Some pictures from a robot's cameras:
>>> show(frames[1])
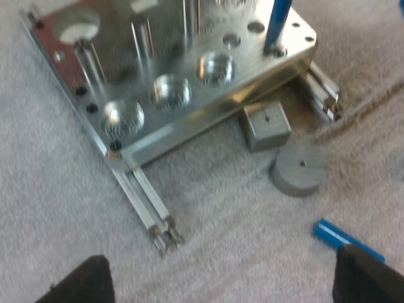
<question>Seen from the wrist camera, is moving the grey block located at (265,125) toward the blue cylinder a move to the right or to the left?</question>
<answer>Right.</answer>
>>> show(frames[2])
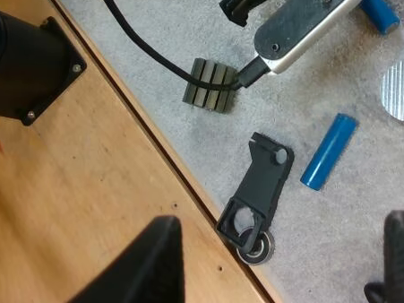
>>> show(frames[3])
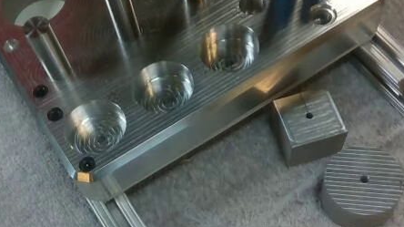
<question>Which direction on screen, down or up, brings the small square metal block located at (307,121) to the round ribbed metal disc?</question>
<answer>Down.</answer>
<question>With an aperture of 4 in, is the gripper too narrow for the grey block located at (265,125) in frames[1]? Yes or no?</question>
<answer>No.</answer>
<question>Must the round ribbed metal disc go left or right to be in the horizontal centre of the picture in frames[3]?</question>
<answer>Left.</answer>
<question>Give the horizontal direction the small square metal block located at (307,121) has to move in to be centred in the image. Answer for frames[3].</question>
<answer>Left.</answer>
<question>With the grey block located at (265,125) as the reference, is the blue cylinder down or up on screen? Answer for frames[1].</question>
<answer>Down.</answer>
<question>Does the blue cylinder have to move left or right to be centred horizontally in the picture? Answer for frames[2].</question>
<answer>Left.</answer>
